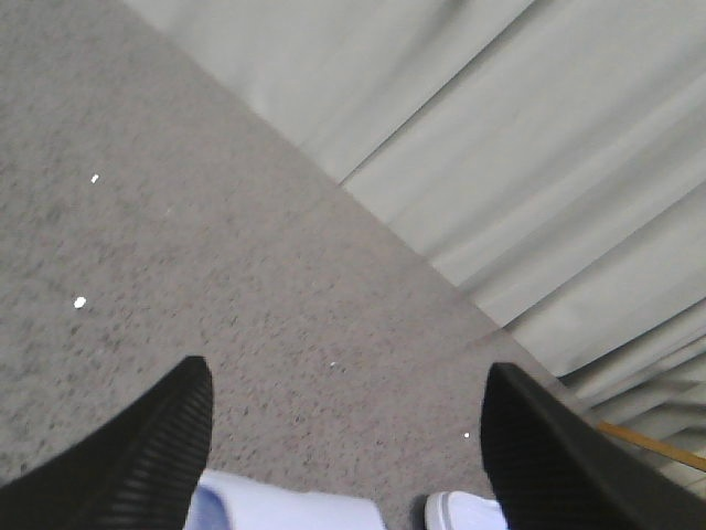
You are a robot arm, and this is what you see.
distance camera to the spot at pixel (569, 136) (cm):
68.6
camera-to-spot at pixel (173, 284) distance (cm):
34.0
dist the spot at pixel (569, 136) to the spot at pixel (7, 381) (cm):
64.8
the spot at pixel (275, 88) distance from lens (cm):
58.7
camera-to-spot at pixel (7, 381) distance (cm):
22.5
